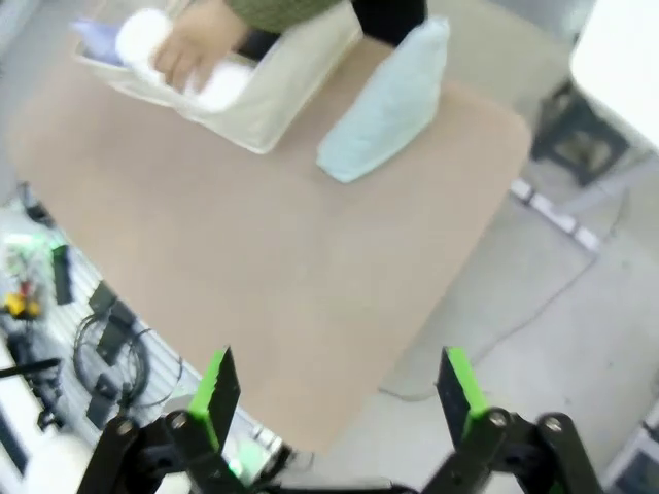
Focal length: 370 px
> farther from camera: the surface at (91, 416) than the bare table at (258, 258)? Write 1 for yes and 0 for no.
1
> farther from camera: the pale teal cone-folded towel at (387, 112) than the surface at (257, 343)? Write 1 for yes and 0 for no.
0
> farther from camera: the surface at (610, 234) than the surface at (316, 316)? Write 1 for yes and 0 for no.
1
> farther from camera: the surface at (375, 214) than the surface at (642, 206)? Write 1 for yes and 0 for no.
0
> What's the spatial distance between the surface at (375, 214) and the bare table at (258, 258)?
That's roughly 0.180 metres.
